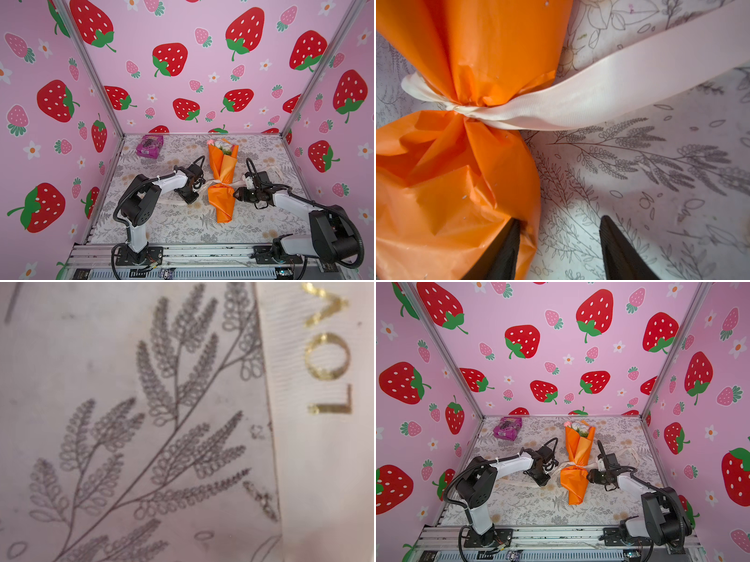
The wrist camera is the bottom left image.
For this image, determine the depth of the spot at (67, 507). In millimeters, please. Somewhere near 97 mm.
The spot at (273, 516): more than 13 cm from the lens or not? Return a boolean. false
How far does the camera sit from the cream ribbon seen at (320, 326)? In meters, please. Approximately 0.065 m.
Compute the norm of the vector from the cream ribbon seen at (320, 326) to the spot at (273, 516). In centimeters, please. About 4.5 cm, straight-line.
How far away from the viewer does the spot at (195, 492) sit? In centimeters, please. 8.8 cm, roughly.
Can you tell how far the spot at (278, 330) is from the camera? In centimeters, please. The depth is 6.7 cm.
